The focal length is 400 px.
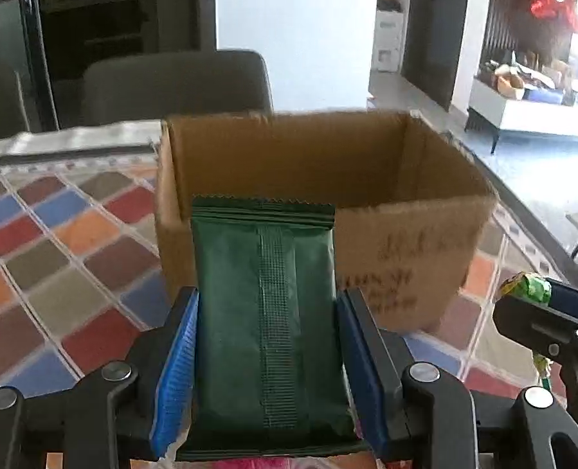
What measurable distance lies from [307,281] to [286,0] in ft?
4.466

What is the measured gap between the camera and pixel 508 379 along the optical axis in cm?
29.7

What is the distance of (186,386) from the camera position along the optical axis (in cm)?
9.6

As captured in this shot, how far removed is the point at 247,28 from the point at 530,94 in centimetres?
175.8

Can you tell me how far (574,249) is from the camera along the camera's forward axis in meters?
1.397

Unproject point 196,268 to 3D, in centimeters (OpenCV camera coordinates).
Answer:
(-3.0, 1.1, 12.6)

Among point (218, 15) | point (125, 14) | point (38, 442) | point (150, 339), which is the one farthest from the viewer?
point (125, 14)

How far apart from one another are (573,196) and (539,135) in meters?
0.508

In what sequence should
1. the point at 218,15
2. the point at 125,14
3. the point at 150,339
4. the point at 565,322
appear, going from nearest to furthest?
the point at 150,339, the point at 565,322, the point at 218,15, the point at 125,14

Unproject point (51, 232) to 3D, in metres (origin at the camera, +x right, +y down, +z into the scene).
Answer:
(-0.285, 0.003, 0.417)

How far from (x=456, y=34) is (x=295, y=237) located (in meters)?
3.137

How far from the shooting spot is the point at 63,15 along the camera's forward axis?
2501 mm

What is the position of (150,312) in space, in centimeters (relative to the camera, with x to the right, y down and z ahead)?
(-12.6, 7.3, 34.2)

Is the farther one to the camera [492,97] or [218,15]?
[492,97]

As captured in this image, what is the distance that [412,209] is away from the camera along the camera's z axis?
0.232 m

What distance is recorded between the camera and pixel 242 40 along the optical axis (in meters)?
1.272

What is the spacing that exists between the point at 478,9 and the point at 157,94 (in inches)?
93.85

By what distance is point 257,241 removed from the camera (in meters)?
0.131

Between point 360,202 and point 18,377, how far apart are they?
0.372 metres

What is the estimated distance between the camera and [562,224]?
1692mm

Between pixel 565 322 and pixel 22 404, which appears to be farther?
pixel 565 322

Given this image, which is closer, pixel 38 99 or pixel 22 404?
pixel 22 404

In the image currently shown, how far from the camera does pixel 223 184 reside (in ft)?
1.173
